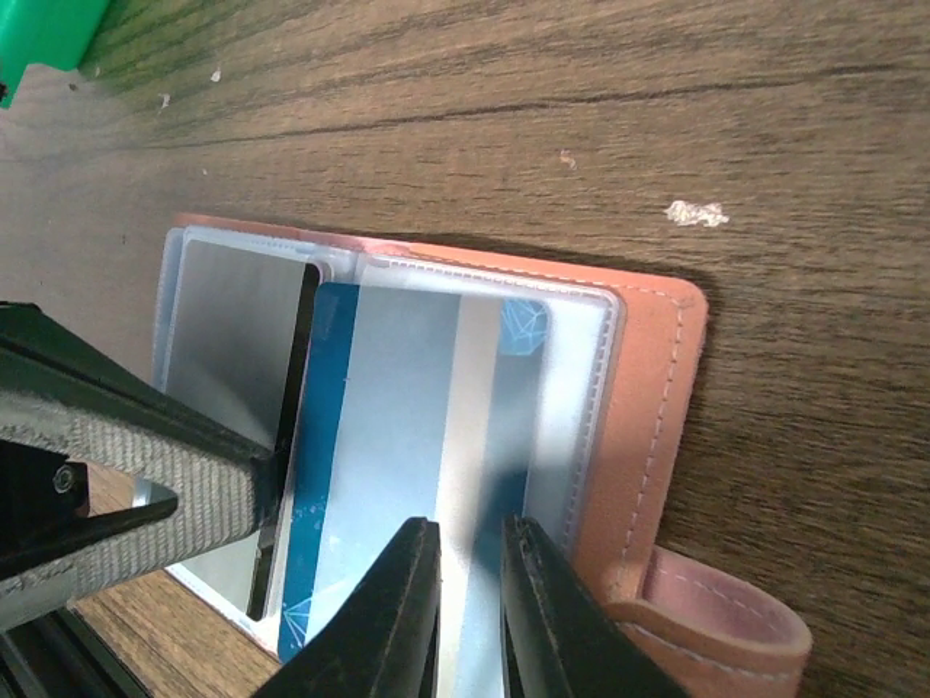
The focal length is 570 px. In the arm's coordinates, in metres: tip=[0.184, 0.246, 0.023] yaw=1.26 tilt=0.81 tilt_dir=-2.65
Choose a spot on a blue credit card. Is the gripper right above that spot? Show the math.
Blue credit card: pixel (417, 425)
Spot straight below the gripper: (486, 548)
Gap right in the picture ≈ -0.013 m
Gap up in the picture ≈ 0.021 m
Picture right, in the arm's axes = (cos(yaw), sin(yaw)) = (cos(1.26), sin(1.26)) = (0.306, 0.952)
Picture up, in the arm's axes = (-sin(yaw), cos(yaw)) = (-0.952, 0.306)
Move = gap right × picture right + gap up × picture up = -0.013 × (0.306, 0.952) + 0.021 × (-0.952, 0.306) = (-0.024, -0.006) m
Goal = tip + move = (0.184, 0.246) + (-0.024, -0.006) = (0.160, 0.240) m
Distance to move = √((-0.024)² + (-0.006)²) = 0.025 m
Lined up (within 0.02 m)? 0.025 ≥ 0.02, so no
